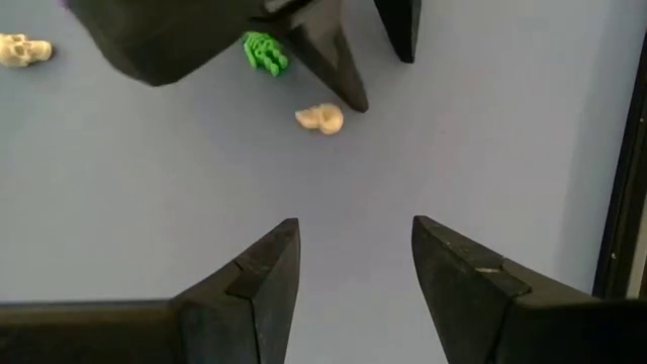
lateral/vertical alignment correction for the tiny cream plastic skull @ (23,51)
Roughly 165 millimeters left and 60 millimeters up.
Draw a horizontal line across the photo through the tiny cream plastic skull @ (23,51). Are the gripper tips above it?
No.
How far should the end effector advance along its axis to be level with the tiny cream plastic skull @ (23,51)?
86 millimeters in the pointing direction.
